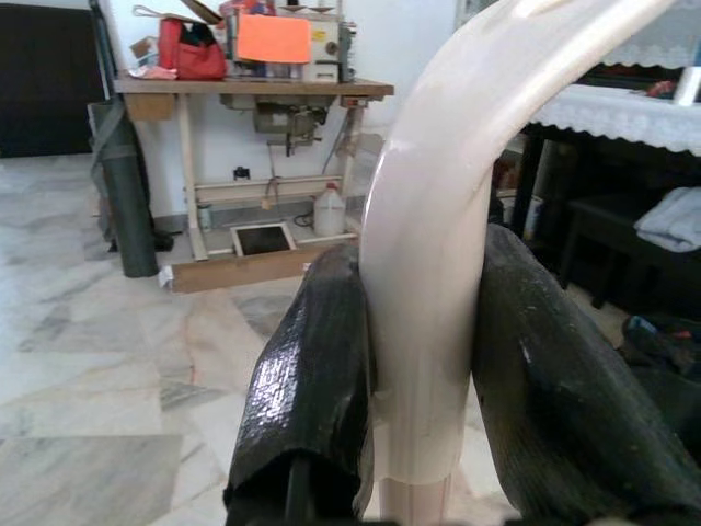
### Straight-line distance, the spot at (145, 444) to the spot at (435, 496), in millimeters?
~1068 mm

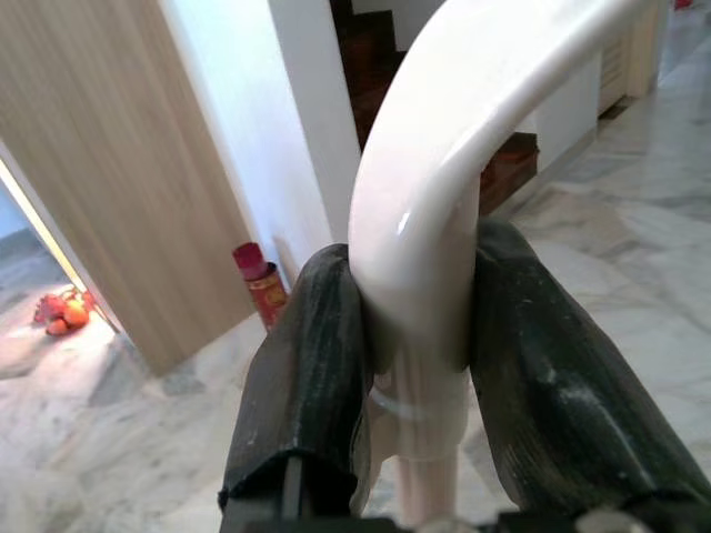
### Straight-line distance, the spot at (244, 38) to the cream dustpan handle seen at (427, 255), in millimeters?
~975 mm

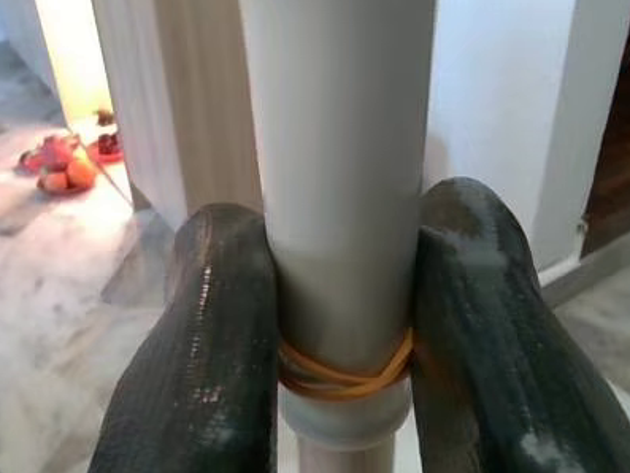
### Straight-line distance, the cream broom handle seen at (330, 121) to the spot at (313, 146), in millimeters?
~4 mm

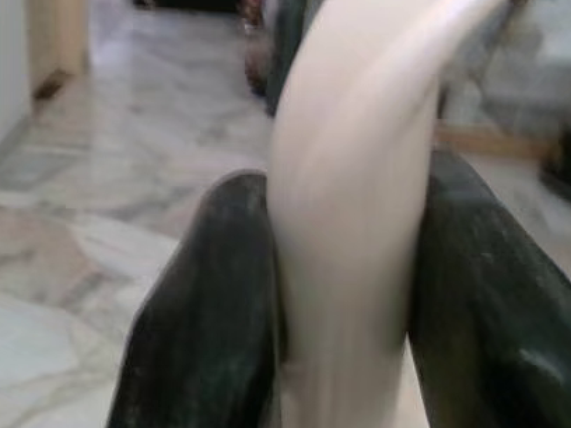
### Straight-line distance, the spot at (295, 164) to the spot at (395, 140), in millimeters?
~12 mm

